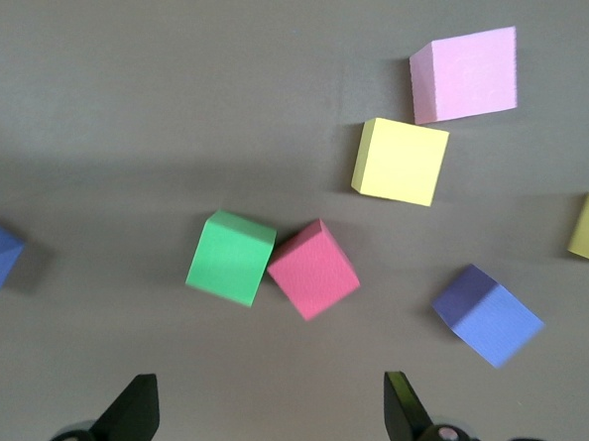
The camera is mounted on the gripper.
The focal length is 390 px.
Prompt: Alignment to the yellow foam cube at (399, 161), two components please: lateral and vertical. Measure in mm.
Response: right by 96 millimetres and up by 106 millimetres

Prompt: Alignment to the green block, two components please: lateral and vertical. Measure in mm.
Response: left by 39 millimetres and up by 36 millimetres

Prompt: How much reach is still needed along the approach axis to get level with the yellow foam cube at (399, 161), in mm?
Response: about 162 millimetres

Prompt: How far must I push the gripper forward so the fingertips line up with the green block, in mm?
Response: about 167 millimetres

